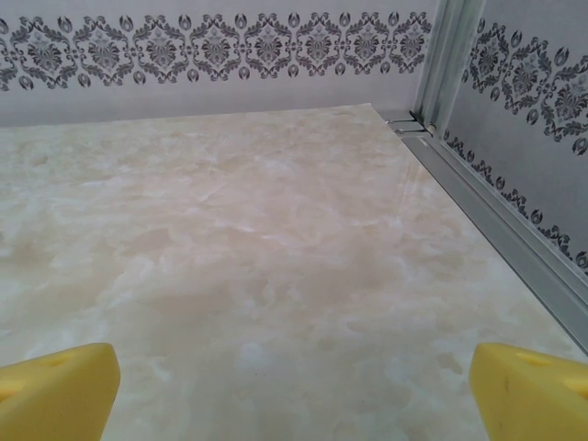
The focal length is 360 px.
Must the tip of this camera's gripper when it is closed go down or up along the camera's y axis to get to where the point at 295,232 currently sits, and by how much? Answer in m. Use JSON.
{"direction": "up", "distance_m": 0.029}

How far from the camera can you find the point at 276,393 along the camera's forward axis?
7.51 inches

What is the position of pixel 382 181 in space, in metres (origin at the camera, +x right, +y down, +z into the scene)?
(0.085, -0.041, 0.349)

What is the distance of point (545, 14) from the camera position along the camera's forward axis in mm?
359

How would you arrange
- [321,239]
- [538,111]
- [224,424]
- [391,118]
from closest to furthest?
[224,424], [321,239], [538,111], [391,118]

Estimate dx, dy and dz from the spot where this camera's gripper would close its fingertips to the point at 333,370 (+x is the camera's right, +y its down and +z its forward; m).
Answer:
(0.021, 0.047, 0.108)

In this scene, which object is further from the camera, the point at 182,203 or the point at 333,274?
the point at 182,203

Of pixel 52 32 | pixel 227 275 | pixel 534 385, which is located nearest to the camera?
pixel 534 385

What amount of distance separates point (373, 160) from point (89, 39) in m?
0.351

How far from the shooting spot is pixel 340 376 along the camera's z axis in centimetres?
20.0

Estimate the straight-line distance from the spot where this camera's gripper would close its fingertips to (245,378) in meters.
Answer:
0.117

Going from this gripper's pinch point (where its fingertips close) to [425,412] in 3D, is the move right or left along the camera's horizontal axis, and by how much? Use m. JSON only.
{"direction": "right", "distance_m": 0.069}

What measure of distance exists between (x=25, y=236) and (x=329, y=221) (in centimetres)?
23.7

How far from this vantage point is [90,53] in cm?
41.9

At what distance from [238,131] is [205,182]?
108mm

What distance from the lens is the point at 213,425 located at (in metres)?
0.179

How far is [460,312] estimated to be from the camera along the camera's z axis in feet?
0.784

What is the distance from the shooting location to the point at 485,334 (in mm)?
227

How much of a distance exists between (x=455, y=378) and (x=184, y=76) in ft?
1.438

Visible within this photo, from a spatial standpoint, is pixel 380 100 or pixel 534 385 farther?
pixel 380 100

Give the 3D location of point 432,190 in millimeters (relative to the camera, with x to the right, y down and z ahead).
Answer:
(131, -32, 342)

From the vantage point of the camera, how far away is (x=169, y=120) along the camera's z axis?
0.436 metres

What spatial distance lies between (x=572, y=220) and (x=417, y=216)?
0.514 feet

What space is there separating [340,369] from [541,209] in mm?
297

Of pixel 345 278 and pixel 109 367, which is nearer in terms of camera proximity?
pixel 109 367

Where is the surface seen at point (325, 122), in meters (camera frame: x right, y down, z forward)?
(0.039, -0.126, 0.446)

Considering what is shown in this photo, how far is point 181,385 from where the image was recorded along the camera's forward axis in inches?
7.55
